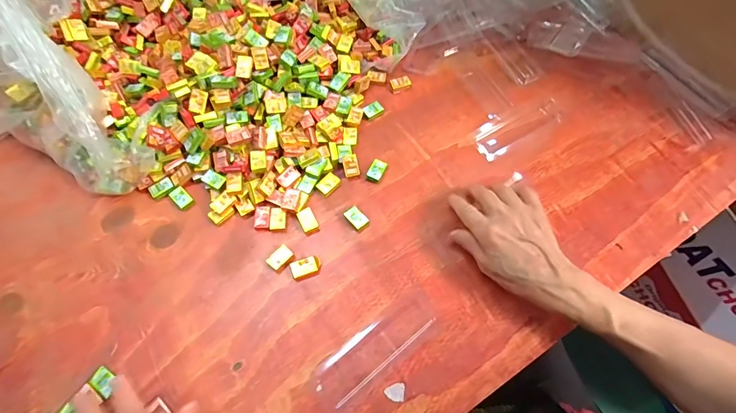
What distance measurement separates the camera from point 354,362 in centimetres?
36.7

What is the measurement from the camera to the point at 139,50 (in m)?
0.504

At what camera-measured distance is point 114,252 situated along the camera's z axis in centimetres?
41.3

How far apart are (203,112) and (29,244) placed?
0.233m

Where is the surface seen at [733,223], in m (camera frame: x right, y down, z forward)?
(0.702, 0.033, 0.744)

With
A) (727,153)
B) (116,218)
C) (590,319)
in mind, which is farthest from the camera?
(727,153)

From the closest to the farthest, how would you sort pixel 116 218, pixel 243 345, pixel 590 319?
pixel 590 319 < pixel 243 345 < pixel 116 218

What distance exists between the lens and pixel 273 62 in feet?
1.585

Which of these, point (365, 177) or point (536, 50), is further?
point (536, 50)

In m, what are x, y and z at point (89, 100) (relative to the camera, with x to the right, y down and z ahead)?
(-0.298, -0.114, 0.415)

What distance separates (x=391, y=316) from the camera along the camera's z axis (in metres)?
0.387

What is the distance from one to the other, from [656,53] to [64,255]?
766 mm

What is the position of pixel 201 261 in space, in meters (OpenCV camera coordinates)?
(-0.176, 0.059, 0.410)

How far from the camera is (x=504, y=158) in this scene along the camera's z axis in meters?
0.466

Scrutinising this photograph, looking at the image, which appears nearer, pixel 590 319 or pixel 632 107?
pixel 590 319

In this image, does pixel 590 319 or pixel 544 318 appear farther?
pixel 544 318

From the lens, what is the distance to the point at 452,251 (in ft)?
1.344

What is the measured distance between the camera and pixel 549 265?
1.145 ft

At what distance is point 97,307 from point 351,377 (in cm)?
26.3

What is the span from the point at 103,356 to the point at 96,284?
0.076 m

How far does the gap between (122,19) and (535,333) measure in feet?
2.059

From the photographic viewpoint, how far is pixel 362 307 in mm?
391

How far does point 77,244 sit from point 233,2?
36.7 centimetres
